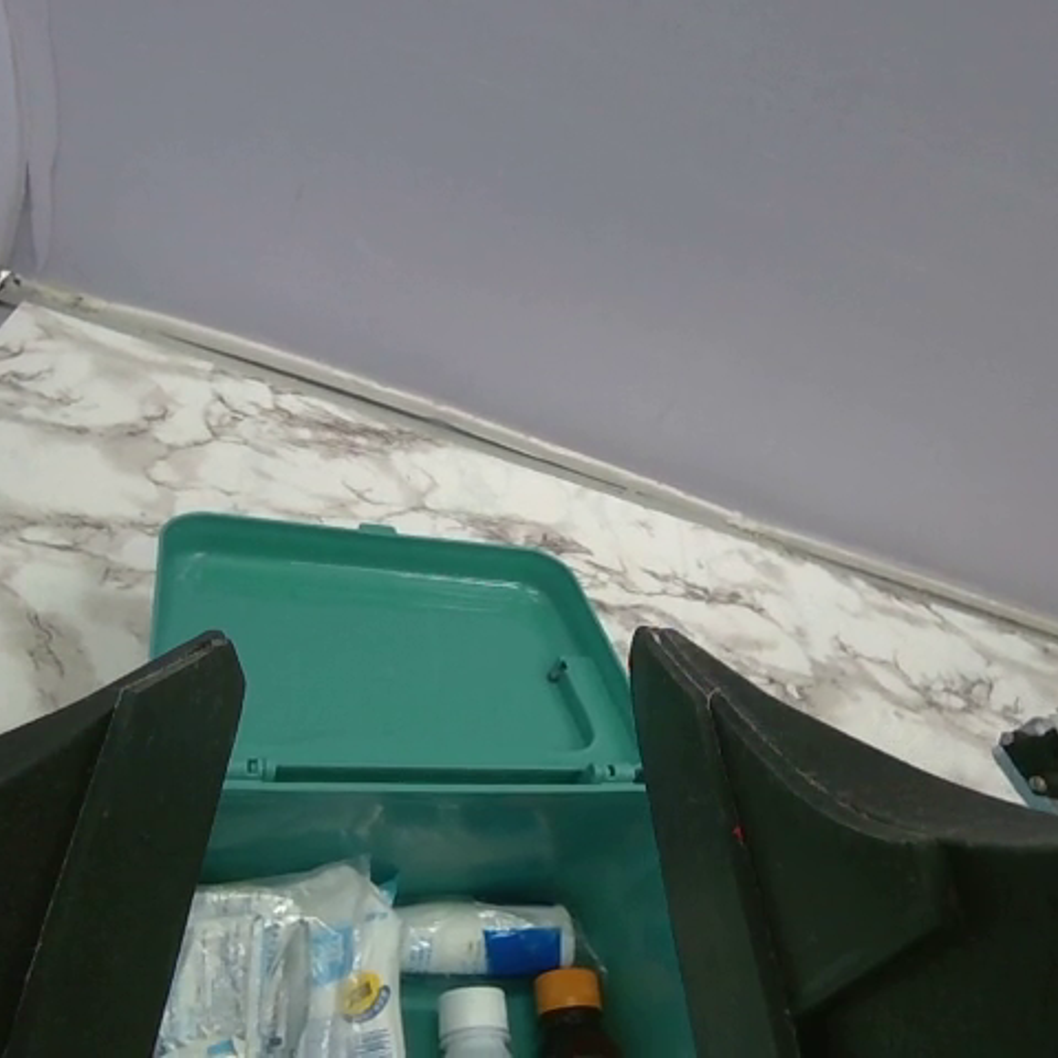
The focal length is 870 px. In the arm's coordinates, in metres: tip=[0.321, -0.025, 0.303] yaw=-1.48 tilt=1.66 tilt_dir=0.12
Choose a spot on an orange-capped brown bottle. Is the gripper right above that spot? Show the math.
Orange-capped brown bottle: pixel (569, 997)
Going straight down, the gripper lands at: (249, 1017)
Offset right in the image ~ 0.140 m
Offset up in the image ~ 0.033 m
Image right, in the arm's axes = (cos(yaw), sin(yaw)) = (cos(-1.48), sin(-1.48)) = (0.091, -0.996)
Image up, in the arm's axes = (-sin(yaw), cos(yaw)) = (0.996, 0.091)
Move = offset right * image right + offset up * image up = 0.140 * (0.091, -0.996) + 0.033 * (0.996, 0.091) = (0.046, -0.136) m
New position = tip + move = (0.321, -0.025) + (0.046, -0.136) = (0.367, -0.161) m
Distance to move = sqrt(0.046**2 + (-0.136)**2) = 0.144 m
Lined up (within 0.02 m)? 0.144 >= 0.02, so no
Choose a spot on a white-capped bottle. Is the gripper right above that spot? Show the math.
White-capped bottle: pixel (472, 1019)
Going straight down, the gripper lands at: (249, 1017)
Offset right in the image ~ 0.094 m
Offset up in the image ~ 0.021 m
Image right, in the arm's axes = (cos(yaw), sin(yaw)) = (cos(-1.48), sin(-1.48)) = (0.091, -0.996)
Image up, in the arm's axes = (-sin(yaw), cos(yaw)) = (0.996, 0.091)
Move = offset right * image right + offset up * image up = 0.094 * (0.091, -0.996) + 0.021 * (0.996, 0.091) = (0.029, -0.092) m
New position = tip + move = (0.321, -0.025) + (0.029, -0.092) = (0.350, -0.117) m
Distance to move = sqrt(0.029**2 + (-0.092)**2) = 0.096 m
Lined up (within 0.02 m)? 0.096 >= 0.02, so no
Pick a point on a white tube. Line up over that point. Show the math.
White tube: pixel (479, 937)
Going straight down, the gripper lands at: (249, 1017)
Offset right in the image ~ 0.099 m
Offset up in the image ~ 0.055 m
Image right, in the arm's axes = (cos(yaw), sin(yaw)) = (cos(-1.48), sin(-1.48)) = (0.091, -0.996)
Image up, in the arm's axes = (-sin(yaw), cos(yaw)) = (0.996, 0.091)
Move = offset right * image right + offset up * image up = 0.099 * (0.091, -0.996) + 0.055 * (0.996, 0.091) = (0.064, -0.094) m
New position = tip + move = (0.321, -0.025) + (0.064, -0.094) = (0.385, -0.119) m
Distance to move = sqrt(0.064**2 + (-0.094)**2) = 0.114 m
Lined up to begin with (within 0.02 m)? 0.114 >= 0.02, so no
